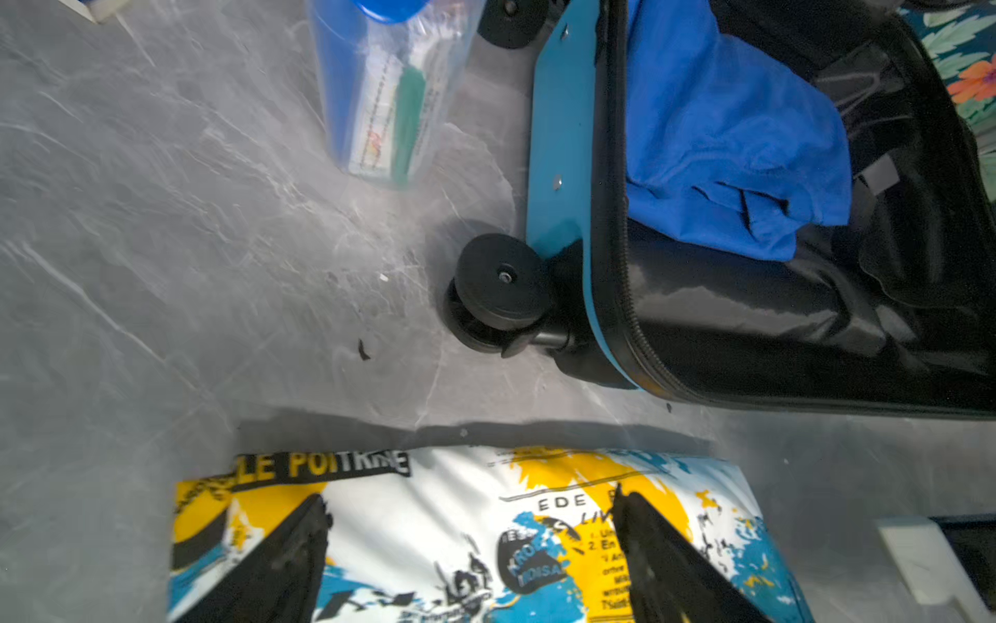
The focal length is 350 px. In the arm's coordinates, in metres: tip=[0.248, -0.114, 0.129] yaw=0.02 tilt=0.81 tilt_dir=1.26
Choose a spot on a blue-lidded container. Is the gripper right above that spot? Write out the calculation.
Blue-lidded container: pixel (392, 48)
Spot straight below the gripper: (414, 469)
Offset right in the image ≈ -0.031 m
Offset up in the image ≈ 0.152 m
Image right, in the arm's axes = (cos(yaw), sin(yaw)) = (cos(0.02), sin(0.02)) = (1.000, 0.020)
Image up, in the arm's axes = (-sin(yaw), cos(yaw)) = (-0.020, 1.000)
Move = offset right × image right + offset up × image up = -0.031 × (1.000, 0.020) + 0.152 × (-0.020, 1.000) = (-0.034, 0.151) m
New position = tip + move = (0.248, -0.114) + (-0.034, 0.151) = (0.214, 0.037) m
Distance to move = √((-0.034)² + 0.151²) = 0.155 m
Lined up (within 0.02 m)? 0.155 ≥ 0.02, so no
